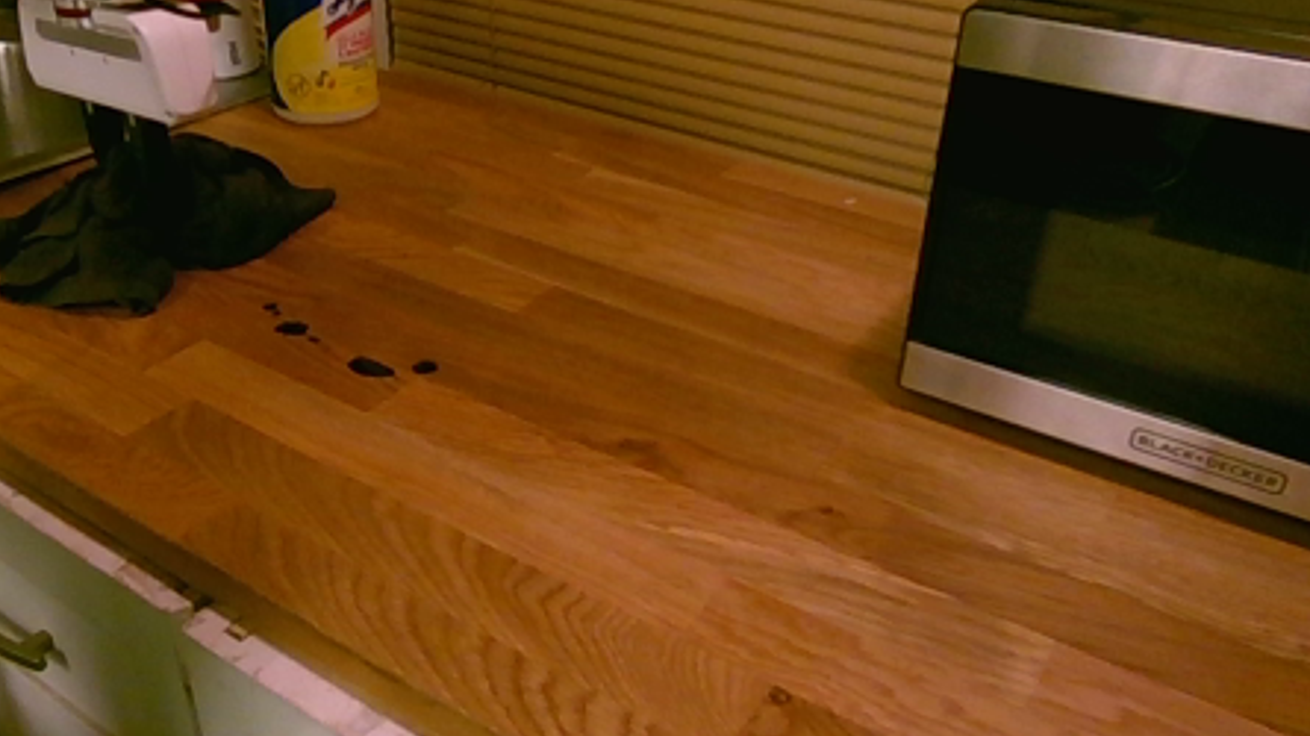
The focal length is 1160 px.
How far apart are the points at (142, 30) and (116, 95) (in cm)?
7.6
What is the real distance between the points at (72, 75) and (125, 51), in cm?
8.2
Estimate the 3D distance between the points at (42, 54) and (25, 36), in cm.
2.5
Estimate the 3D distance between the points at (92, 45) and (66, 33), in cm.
3.6
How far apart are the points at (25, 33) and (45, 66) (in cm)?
3.1
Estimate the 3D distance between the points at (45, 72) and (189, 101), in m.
0.166
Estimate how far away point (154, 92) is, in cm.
75.9
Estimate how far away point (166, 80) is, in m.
0.757
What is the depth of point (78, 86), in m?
0.834
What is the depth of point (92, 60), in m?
0.807
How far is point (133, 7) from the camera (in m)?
0.746
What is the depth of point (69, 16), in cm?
78.5
